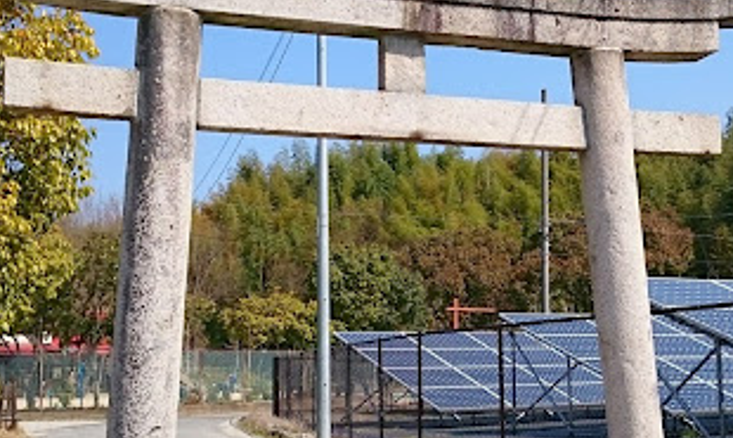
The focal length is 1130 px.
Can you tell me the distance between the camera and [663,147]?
940 centimetres

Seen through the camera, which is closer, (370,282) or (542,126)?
(542,126)

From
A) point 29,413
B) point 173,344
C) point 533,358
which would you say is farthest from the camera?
point 29,413

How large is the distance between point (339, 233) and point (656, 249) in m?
17.2

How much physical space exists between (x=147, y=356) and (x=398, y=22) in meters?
3.17

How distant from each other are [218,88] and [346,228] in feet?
165

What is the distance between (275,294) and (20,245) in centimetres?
3560

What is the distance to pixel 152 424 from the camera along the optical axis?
7711mm

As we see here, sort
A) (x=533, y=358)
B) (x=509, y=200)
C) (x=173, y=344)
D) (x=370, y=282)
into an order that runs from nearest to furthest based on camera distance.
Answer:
1. (x=173, y=344)
2. (x=533, y=358)
3. (x=370, y=282)
4. (x=509, y=200)

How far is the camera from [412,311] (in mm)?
47765

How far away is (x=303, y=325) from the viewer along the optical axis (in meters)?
46.7

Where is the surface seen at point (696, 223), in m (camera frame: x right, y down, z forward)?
(15.35, 0.22, 51.99)

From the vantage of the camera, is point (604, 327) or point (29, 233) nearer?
point (604, 327)

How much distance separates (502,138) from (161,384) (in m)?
3.23

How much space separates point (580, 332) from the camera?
67.0 feet

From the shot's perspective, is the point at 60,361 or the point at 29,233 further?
the point at 60,361

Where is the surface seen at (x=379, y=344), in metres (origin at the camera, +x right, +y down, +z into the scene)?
(0.24, 2.27, 20.51)

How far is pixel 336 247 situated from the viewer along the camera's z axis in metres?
49.7

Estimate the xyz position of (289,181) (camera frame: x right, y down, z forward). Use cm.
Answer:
(-434, -215, 6485)

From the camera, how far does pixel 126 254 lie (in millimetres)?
7880

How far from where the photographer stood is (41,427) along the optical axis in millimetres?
32016

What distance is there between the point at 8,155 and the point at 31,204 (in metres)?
0.65

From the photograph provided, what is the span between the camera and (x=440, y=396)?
62.7 ft
